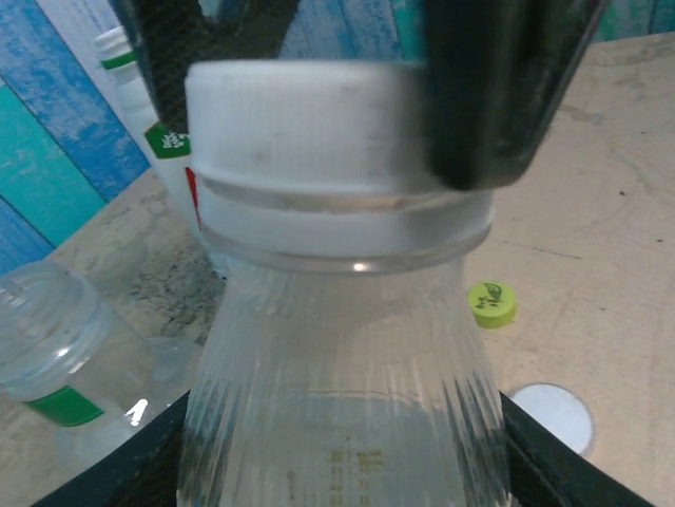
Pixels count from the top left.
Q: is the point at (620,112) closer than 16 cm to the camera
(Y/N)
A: N
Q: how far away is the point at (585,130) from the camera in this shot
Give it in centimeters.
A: about 36.8 cm
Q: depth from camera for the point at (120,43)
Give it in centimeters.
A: about 23.4 cm
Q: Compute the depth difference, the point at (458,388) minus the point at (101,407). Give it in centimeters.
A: about -7.3 cm
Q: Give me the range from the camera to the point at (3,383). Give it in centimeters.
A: about 12.2 cm
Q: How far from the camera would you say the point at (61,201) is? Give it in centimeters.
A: about 53.8 cm
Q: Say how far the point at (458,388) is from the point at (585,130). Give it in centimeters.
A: about 38.8 cm
